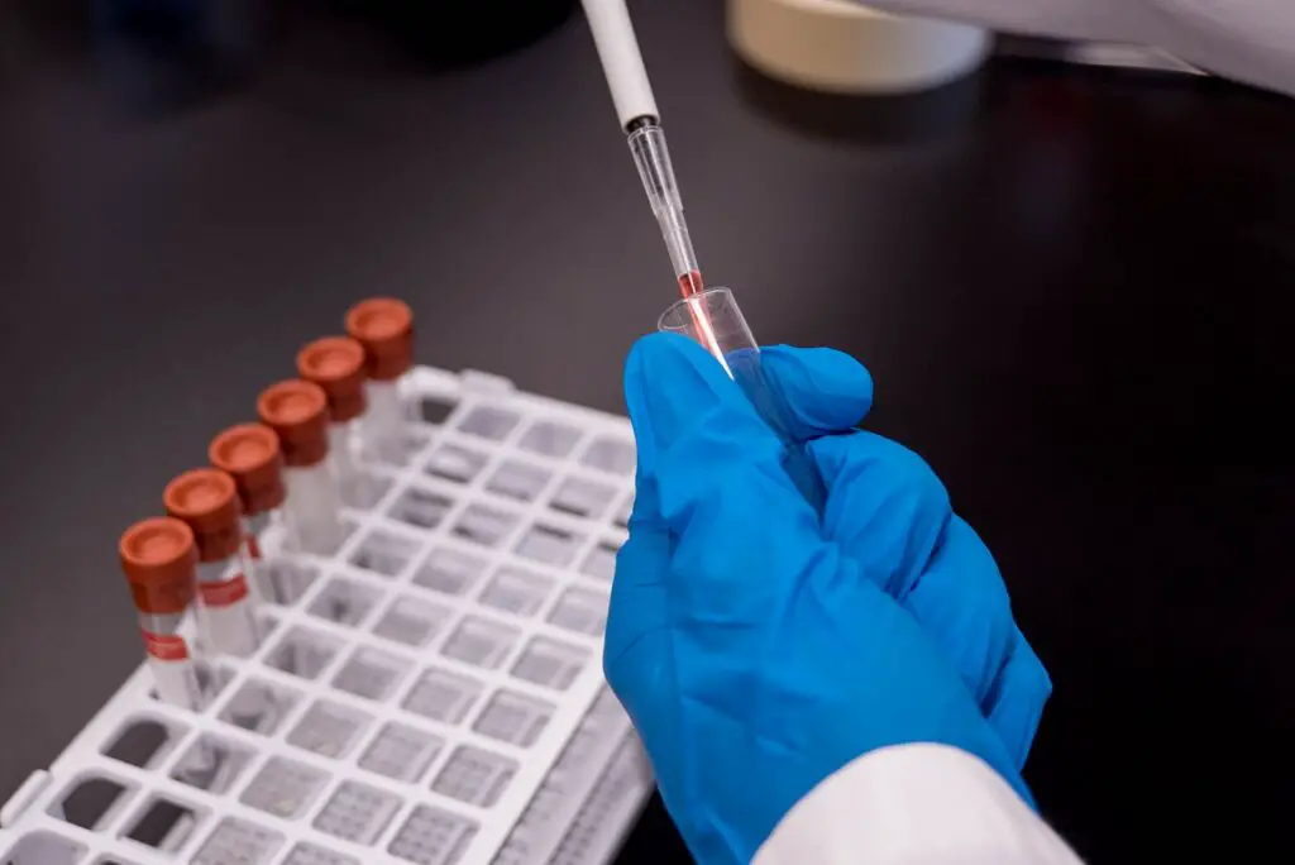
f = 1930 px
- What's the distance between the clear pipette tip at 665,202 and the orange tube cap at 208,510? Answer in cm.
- 11.6 cm
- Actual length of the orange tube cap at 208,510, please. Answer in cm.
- 1.9 cm
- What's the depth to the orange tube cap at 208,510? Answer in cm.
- 39.1 cm
